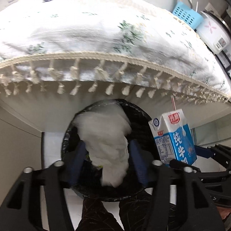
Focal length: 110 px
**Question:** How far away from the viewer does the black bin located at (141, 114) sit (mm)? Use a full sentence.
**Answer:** The black bin located at (141, 114) is at a depth of 314 mm.

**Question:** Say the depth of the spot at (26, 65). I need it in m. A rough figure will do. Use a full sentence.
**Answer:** The distance from the camera to the spot at (26, 65) is 0.09 m.

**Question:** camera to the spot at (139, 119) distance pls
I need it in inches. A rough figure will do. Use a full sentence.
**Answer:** The distance from the camera to the spot at (139, 119) is 13 in.

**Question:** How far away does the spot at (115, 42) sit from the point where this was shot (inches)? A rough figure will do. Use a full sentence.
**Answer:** The camera sees the spot at (115, 42) at a depth of 4 in.

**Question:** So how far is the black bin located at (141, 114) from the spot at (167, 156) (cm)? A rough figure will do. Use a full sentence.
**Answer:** A string stretched from the black bin located at (141, 114) to the spot at (167, 156) would measure 17 cm.

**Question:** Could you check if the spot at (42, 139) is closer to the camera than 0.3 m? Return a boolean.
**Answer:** false

